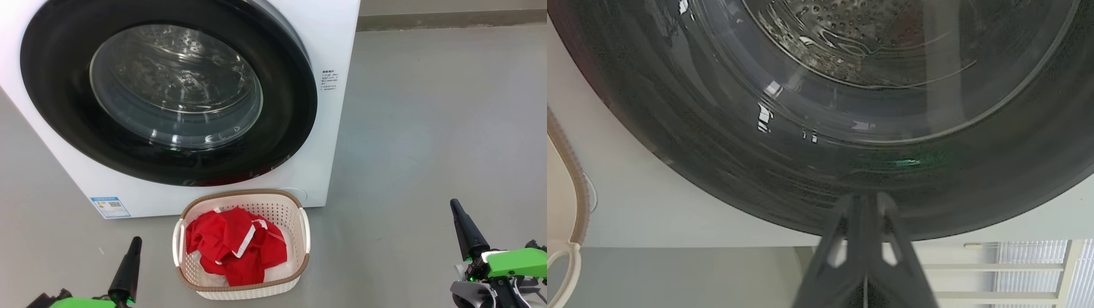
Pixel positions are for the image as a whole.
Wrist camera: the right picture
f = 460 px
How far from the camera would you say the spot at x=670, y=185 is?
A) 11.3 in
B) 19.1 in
B

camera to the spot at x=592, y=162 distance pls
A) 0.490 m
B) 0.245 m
A

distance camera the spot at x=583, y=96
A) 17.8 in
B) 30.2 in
A

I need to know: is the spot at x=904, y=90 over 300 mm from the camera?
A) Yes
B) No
A

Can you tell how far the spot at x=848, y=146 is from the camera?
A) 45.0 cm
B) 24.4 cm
A

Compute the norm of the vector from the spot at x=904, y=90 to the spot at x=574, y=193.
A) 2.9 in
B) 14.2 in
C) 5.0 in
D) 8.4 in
B

